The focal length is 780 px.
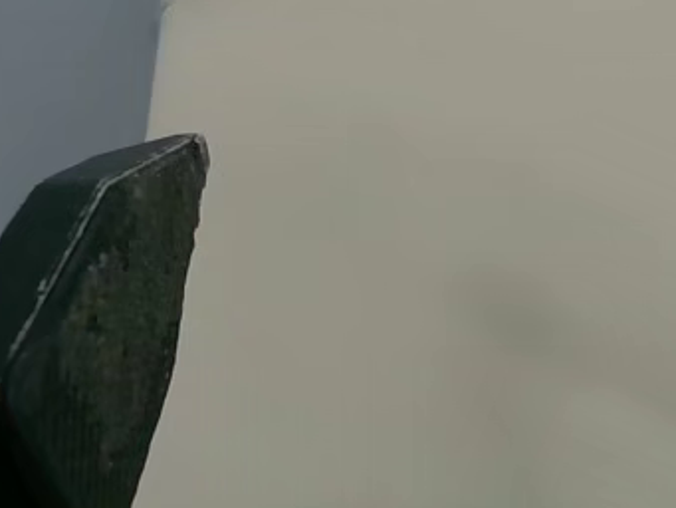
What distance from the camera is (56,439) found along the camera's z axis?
63mm

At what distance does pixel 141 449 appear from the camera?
0.262 ft

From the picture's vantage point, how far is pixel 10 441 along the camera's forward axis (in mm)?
60

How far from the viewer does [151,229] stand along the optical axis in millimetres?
82

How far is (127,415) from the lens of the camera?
0.250ft

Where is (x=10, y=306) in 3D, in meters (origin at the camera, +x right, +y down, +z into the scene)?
(-0.024, 0.004, 0.063)

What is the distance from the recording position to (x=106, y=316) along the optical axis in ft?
0.23

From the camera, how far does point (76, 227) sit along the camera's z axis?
69 mm

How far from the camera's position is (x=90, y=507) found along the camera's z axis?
0.226 feet

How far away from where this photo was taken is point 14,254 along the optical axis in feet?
0.22
